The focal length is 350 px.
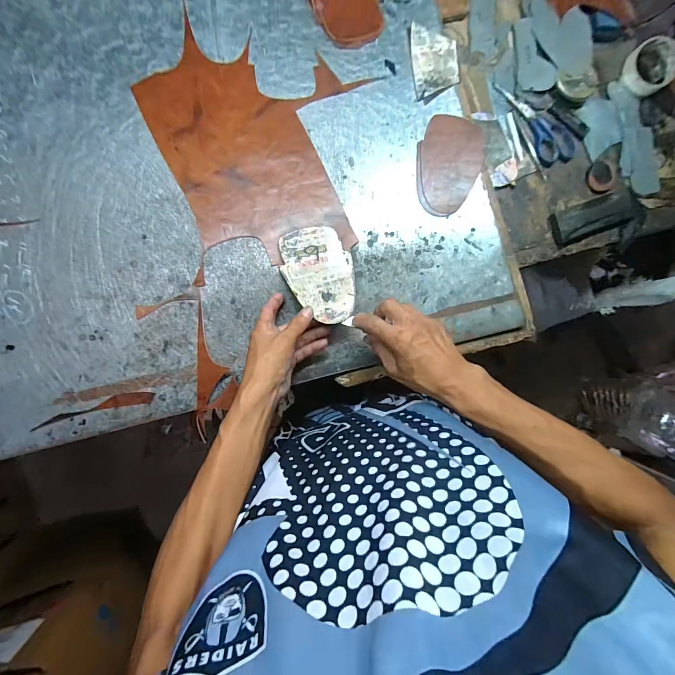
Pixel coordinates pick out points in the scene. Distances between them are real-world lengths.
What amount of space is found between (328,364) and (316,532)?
0.25 m

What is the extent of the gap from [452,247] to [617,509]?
14.71 inches

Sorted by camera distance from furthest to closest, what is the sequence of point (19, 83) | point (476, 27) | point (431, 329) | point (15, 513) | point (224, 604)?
point (15, 513) → point (476, 27) → point (19, 83) → point (431, 329) → point (224, 604)

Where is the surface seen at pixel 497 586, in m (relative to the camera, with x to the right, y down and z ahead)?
(0.087, 0.136, 0.189)

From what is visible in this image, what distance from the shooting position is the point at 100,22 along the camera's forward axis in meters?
0.49

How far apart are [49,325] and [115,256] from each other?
0.12 metres

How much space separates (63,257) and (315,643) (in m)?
0.52

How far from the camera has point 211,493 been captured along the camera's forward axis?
34.6 centimetres

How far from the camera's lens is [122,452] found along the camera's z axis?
125.3 cm

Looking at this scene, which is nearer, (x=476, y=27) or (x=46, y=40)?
(x=46, y=40)

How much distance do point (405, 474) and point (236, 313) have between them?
1.052ft

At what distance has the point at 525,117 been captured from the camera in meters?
0.59

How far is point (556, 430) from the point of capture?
1.155 feet

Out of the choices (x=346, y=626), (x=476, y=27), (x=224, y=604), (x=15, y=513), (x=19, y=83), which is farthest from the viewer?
(x=15, y=513)

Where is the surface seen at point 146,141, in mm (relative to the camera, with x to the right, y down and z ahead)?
(-268, -274, 485)

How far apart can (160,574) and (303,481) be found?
0.15 meters

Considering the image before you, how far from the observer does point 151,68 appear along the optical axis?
494 mm

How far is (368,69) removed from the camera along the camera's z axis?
0.54m

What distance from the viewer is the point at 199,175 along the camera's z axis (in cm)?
48.7

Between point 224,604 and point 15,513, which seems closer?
point 224,604

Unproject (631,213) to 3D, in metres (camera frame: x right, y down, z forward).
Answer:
(0.512, -0.216, 0.604)

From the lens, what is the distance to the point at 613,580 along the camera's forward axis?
173 mm
